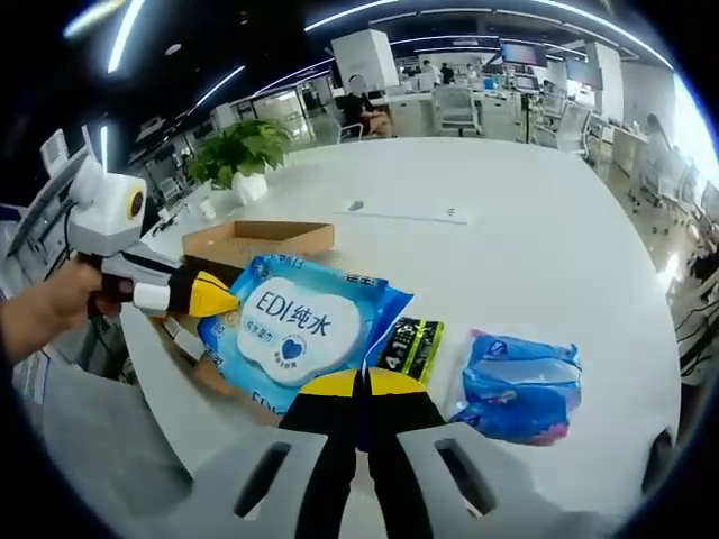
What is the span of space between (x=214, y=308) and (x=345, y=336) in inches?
4.61

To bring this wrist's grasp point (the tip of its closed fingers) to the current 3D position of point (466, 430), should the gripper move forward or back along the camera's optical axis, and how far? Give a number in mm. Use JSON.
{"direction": "back", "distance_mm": 74}

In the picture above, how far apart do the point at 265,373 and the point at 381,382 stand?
0.286 feet

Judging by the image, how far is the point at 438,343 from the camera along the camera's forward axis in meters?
0.249

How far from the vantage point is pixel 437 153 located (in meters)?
0.689

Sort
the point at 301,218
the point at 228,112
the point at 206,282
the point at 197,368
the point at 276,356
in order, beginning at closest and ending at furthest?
the point at 276,356 < the point at 206,282 < the point at 197,368 < the point at 301,218 < the point at 228,112

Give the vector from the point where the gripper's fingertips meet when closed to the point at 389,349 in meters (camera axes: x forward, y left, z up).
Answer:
(0.132, -0.022, -0.042)

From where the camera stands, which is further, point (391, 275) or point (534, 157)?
point (534, 157)

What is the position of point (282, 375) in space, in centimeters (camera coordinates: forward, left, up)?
(13.1, 4.8, -6.9)

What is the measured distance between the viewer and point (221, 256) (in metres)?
0.369

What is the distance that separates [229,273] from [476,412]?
0.363 m

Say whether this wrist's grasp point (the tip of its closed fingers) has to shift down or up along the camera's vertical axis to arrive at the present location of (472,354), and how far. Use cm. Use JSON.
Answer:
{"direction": "down", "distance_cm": 2.4}

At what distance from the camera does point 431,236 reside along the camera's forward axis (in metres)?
0.392

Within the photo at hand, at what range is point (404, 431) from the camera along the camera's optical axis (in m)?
0.061

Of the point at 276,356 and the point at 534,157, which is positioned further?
the point at 534,157

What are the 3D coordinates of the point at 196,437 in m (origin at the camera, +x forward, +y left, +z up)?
(0.203, 0.230, -0.241)

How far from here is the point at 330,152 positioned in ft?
3.223

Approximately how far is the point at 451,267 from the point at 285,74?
6.537m

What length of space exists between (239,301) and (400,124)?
3.175 m

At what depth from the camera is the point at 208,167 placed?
59.9 centimetres

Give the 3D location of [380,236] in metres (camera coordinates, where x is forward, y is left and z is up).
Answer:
(0.426, -0.036, 0.053)

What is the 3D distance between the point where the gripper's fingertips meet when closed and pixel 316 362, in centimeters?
3.8

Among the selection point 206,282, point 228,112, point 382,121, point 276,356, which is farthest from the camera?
point 228,112

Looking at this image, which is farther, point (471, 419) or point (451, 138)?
point (451, 138)

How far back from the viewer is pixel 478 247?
34.4cm

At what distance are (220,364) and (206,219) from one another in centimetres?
86.7

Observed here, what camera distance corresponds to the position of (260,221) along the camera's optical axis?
47.7 cm
